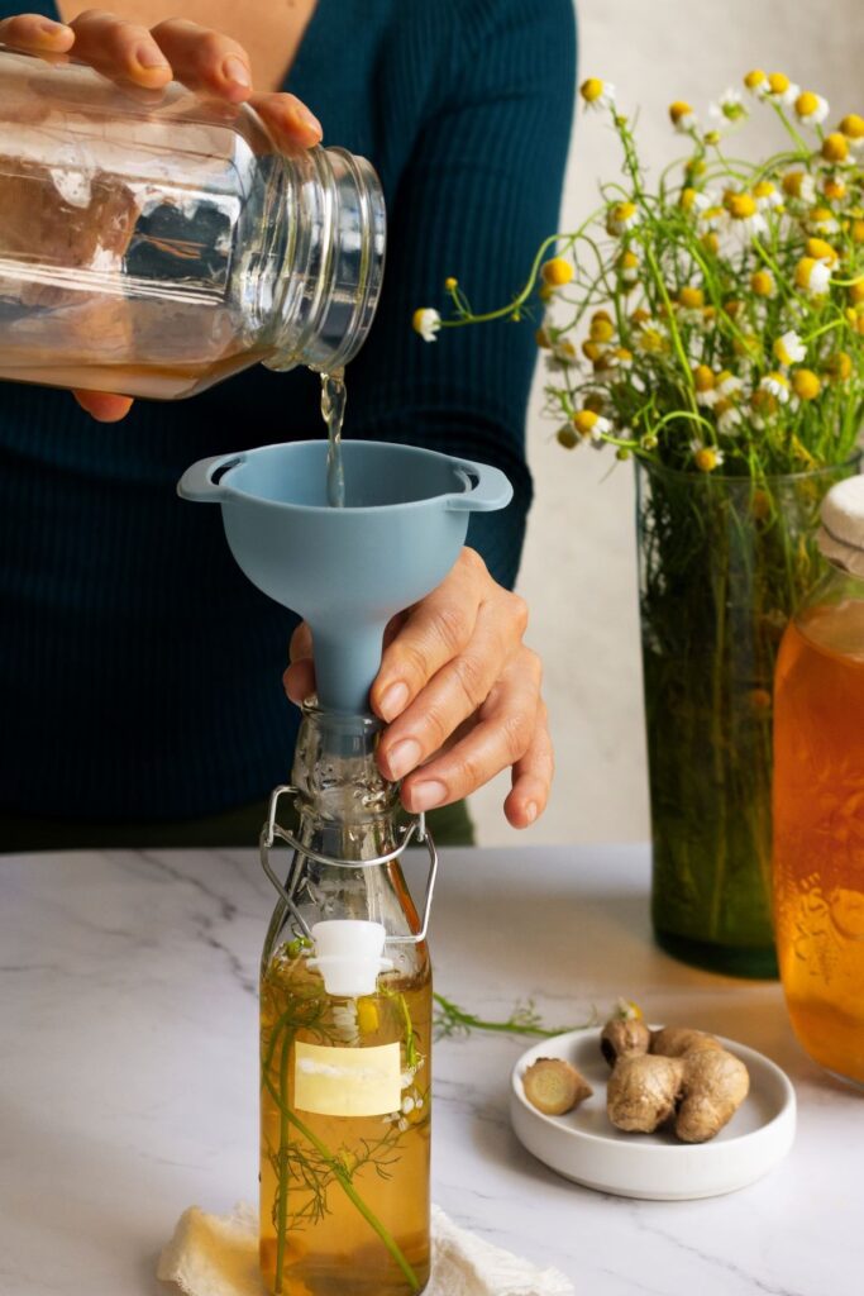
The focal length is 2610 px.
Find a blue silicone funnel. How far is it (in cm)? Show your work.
Pixel: (345, 539)
Edges: (177, 490), (461, 547)
Size in the image = √((461 - 177)² + (547 - 490)²) = 290 px
True size ≈ 10.5 cm
Distance from the camera = focal length × true size / size in the image = 2610 × 10.5 / 290 = 94.5 cm
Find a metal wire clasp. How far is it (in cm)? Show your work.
Pixel: (343, 863)
Edges: (259, 844), (434, 884)
Size in the image = √((434 - 259)² + (884 - 844)²) = 180 px
True size ≈ 6.9 cm
Distance from the camera = focal length × true size / size in the image = 2610 × 6.9 / 180 = 100.0 cm
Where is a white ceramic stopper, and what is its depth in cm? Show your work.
Pixel: (348, 956)
Edges: (339, 918), (359, 995)
Size in the image = √((359 - 339)² + (995 - 918)²) = 80 px
True size ≈ 3.0 cm
Distance from the camera = focal length × true size / size in the image = 2610 × 3.0 / 80 = 97.9 cm
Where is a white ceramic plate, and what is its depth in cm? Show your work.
Pixel: (658, 1151)
Edges: (510, 1118), (791, 1143)
Size in the image = √((791 - 510)² + (1143 - 1118)²) = 282 px
True size ≈ 11.5 cm
Distance from the camera = focal length × true size / size in the image = 2610 × 11.5 / 282 = 106.4 cm
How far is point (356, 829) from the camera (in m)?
0.984
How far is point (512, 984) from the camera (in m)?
1.243
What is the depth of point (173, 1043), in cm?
118.4
